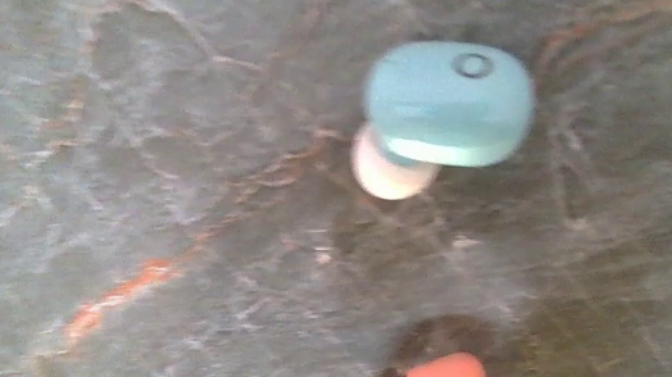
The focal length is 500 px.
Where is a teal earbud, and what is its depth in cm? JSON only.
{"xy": [448, 103], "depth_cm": 6.0}
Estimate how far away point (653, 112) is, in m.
0.066
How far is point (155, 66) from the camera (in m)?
0.084
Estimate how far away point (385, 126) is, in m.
0.065
